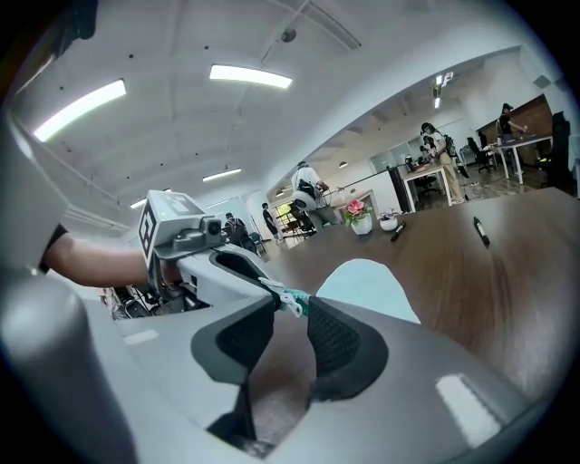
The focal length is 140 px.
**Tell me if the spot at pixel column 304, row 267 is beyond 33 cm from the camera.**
Yes.

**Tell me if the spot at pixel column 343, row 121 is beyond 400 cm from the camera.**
No.

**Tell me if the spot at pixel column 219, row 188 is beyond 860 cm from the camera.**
No.

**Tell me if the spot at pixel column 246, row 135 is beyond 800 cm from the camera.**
No.

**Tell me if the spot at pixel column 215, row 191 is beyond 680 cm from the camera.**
No.

